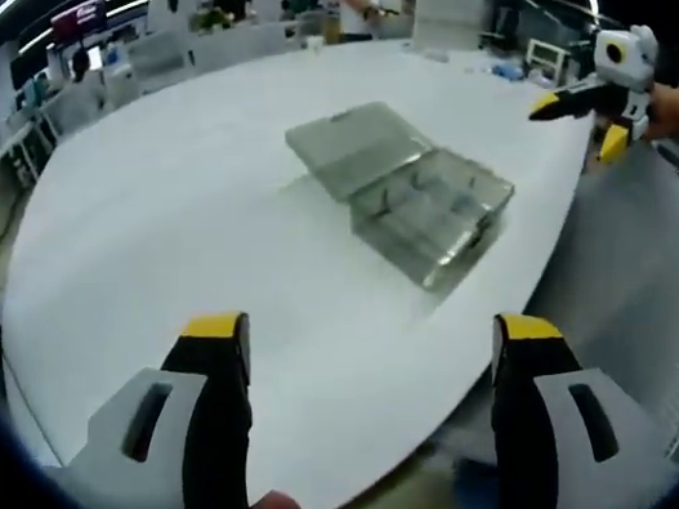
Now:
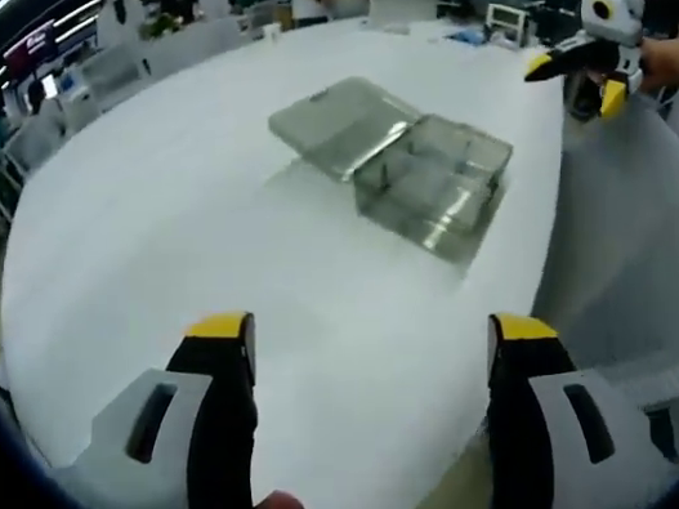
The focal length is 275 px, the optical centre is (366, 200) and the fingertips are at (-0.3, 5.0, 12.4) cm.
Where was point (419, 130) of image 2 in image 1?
[426, 162]
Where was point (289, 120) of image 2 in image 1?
[305, 136]
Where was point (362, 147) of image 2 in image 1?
[369, 171]
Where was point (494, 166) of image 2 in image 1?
[492, 205]
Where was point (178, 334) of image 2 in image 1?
[173, 330]
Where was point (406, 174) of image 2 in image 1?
[404, 203]
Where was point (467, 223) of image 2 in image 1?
[452, 257]
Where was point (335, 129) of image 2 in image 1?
[347, 151]
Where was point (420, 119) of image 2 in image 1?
[431, 151]
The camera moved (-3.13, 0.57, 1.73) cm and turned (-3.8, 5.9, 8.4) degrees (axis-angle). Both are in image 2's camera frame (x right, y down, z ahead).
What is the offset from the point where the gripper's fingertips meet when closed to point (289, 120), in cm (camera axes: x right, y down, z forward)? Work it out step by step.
Match in image 1: (305, 136)
Lens distortion: too large to triangulate
Depth ≈ 28.9 cm
Right of the camera ≈ -8.6 cm
Down from the camera ≈ -9.0 cm
From the fingertips = (right, down, depth) - fingertips = (-8.6, -9.0, 28.9) - (-0.3, 5.0, 12.4) = (-8.3, -14.0, 16.5) cm
Would closing now pinch that exact spot? no
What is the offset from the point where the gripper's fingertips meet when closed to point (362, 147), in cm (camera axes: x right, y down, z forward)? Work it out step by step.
Match in image 1: (369, 171)
Lens distortion: small
Without the rotation = (369, 171) rotated by (3.8, -5.9, -8.4) degrees = (335, 154)
Shift in x = 335 - 362 = -27 px
Pixels from centre = 335 - 366 = -31 px
Depth = (focal length * move right - pixels from centre * move ahead) / shift = (275 * (-3.13) - (-31) * 1.73) / (-27) = (-860.75 - (-53.63)) / (-27) = -807.12 / (-27) = 29.9 cm
Right of the camera = (x - centre x) * depth / focal length = (362 - 366) * 29.9 / 275 = -0.4 cm
Down from the camera = (y - centre y) * depth / focal length = (147 - 200) * 29.9 / 275 = -5.8 cm
From the fingertips = (right, down, depth) - fingertips = (-0.4, -5.8, 29.9) - (-0.3, 5.0, 12.4) = (-0.1, -10.8, 17.5) cm
Would closing now pinch that exact spot? no
